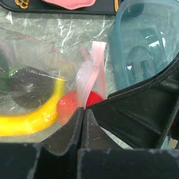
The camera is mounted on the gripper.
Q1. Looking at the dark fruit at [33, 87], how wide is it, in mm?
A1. About 66 millimetres.

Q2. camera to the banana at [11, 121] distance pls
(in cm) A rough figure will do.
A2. About 27 centimetres.

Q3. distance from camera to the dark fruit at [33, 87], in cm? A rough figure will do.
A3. About 29 centimetres.

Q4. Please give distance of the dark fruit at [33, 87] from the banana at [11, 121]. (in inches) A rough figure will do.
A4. About 2 inches.

